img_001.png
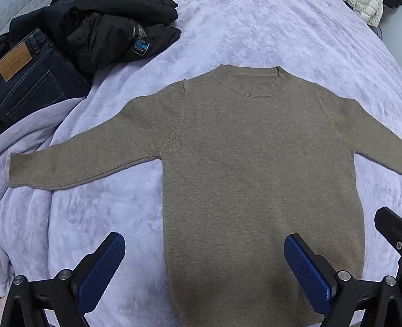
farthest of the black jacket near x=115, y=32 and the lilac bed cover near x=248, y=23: The lilac bed cover
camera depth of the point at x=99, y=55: 34.5 centimeters
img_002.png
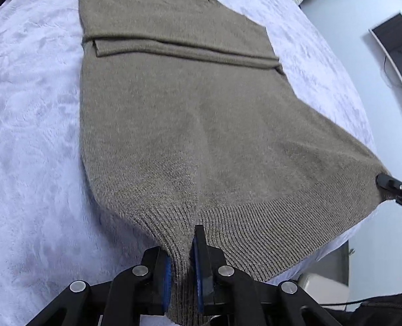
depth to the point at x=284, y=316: 5.3 centimeters
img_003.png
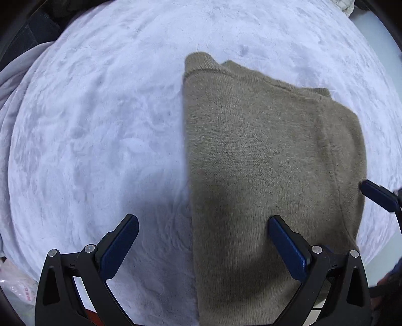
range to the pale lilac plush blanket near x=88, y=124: 14.8 centimeters
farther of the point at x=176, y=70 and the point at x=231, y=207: The point at x=176, y=70
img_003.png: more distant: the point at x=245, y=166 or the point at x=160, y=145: The point at x=160, y=145
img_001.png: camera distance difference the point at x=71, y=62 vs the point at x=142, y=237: 4.9 centimeters
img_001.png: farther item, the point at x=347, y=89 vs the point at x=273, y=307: The point at x=347, y=89
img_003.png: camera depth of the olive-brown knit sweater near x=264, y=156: 12.4 centimeters
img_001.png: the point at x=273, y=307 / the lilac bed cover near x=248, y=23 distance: 72.6 centimeters
